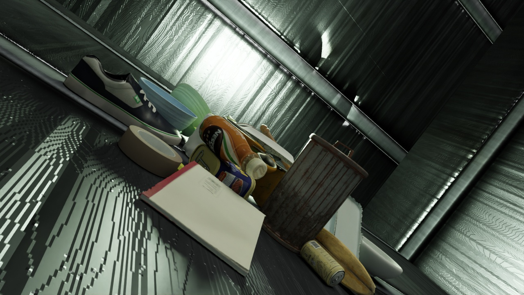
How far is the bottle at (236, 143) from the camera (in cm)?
67.0
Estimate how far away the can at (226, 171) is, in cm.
72.4
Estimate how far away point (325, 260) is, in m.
0.64
